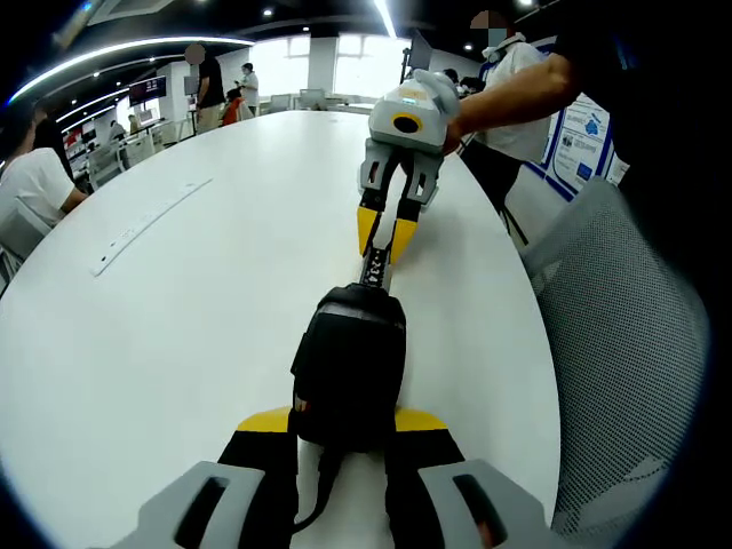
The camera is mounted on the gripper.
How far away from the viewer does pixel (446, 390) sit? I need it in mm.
Roughly 171mm
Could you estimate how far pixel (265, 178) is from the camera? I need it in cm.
Roughly 40.1cm
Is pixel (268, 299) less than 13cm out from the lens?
No
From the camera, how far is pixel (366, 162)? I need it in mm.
Roughly 243mm
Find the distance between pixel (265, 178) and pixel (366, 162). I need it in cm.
Roughly 24.9cm
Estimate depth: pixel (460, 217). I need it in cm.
Roughly 36.7cm
